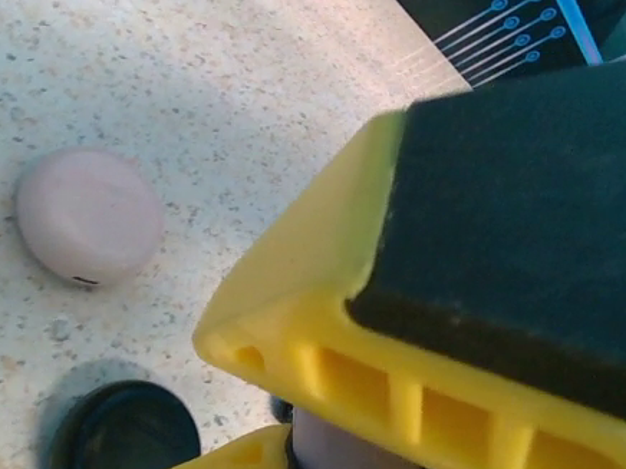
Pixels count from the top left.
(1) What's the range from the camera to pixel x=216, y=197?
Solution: 27.3 cm
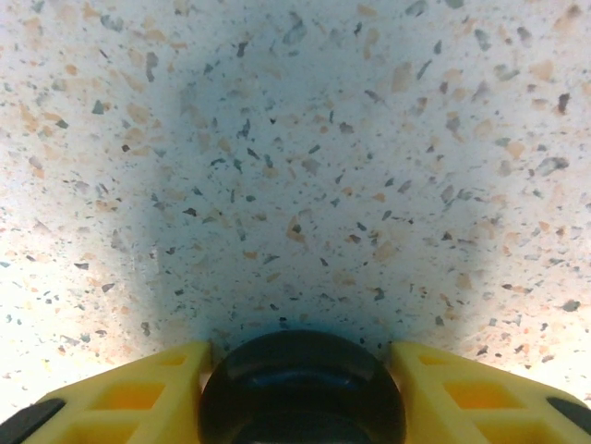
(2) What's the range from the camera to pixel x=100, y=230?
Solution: 8.1 cm
